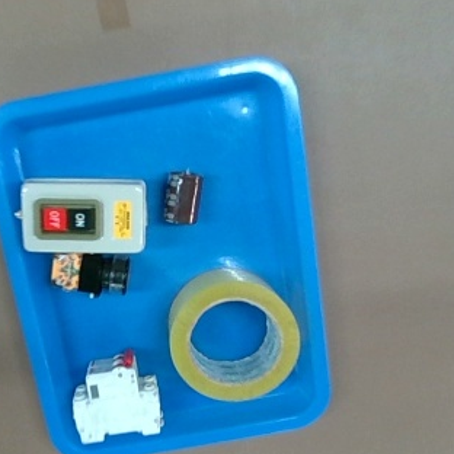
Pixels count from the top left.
width of the blue tray - 26.1 cm.
camera-to-tape at pixel (x=248, y=379) distance - 50.2 cm.
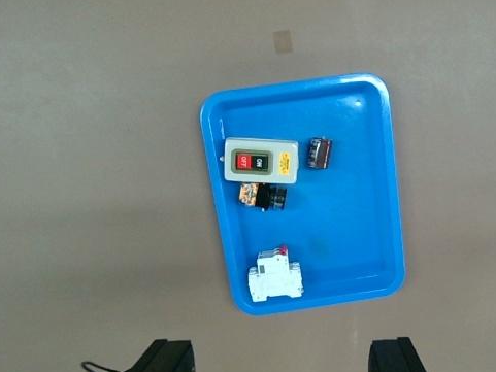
camera-to-blue tray distance - 61.6 cm.
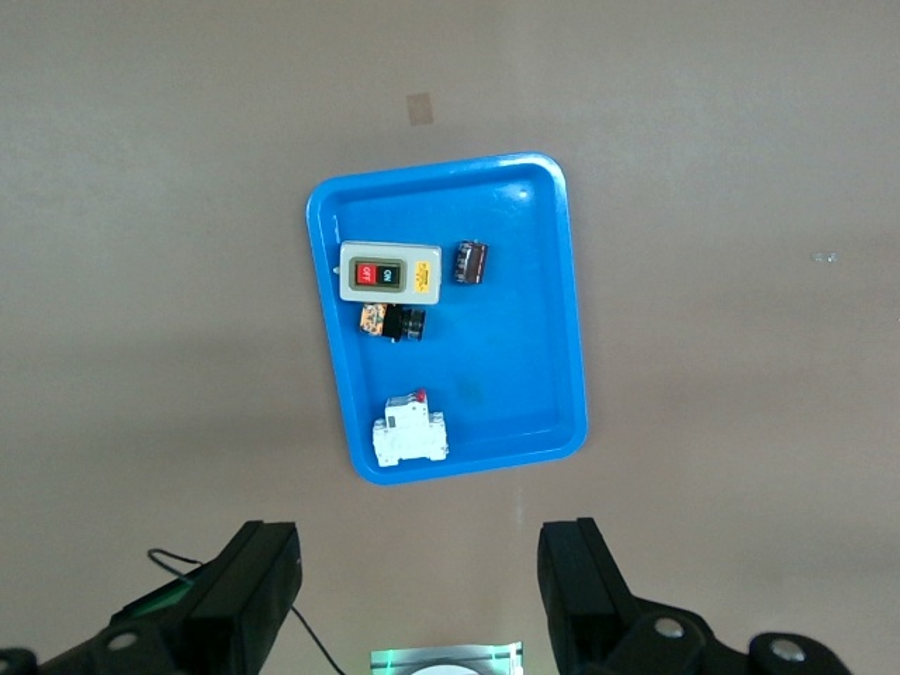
camera-to-blue tray distance - 61.3 cm.
